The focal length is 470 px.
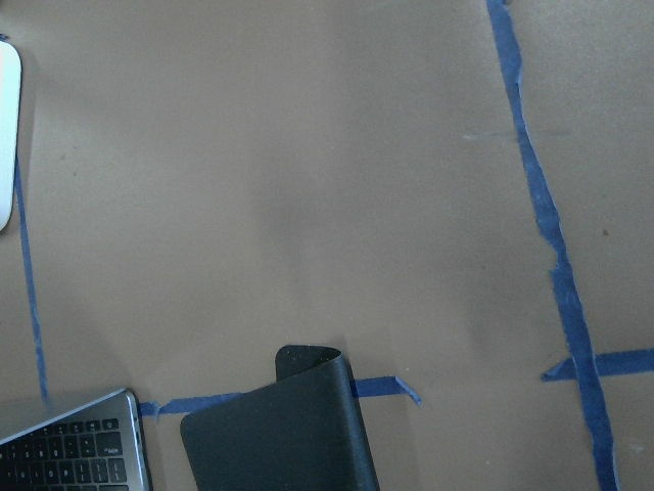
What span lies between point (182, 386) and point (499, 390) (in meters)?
0.206

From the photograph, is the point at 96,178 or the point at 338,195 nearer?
the point at 338,195

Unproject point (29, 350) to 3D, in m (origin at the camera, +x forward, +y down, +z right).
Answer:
(0.399, 0.090, -0.253)

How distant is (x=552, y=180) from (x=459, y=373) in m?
0.105

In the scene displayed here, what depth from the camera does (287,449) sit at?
0.894ft

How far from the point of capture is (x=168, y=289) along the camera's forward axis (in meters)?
0.330

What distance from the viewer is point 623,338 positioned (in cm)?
20.8

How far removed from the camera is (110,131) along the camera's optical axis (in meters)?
0.359

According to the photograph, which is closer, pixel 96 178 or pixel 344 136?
pixel 344 136

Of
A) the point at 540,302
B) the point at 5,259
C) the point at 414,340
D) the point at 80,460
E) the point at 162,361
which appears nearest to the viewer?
the point at 540,302

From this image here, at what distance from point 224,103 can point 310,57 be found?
0.220ft

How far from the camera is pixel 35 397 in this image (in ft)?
1.292

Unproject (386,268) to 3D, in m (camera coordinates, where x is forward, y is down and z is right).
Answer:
(0.258, 0.013, 0.032)

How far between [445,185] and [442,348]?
84 mm

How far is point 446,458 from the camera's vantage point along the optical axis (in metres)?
0.242

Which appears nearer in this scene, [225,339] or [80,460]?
[225,339]

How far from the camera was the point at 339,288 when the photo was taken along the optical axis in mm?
271

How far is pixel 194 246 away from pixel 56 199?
0.500 ft

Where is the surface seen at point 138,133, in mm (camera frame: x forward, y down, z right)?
(346, -81, -139)

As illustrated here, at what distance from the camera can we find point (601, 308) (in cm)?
21.3

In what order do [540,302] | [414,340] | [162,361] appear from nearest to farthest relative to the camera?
1. [540,302]
2. [414,340]
3. [162,361]

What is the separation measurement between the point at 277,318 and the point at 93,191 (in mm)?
190

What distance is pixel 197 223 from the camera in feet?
1.048
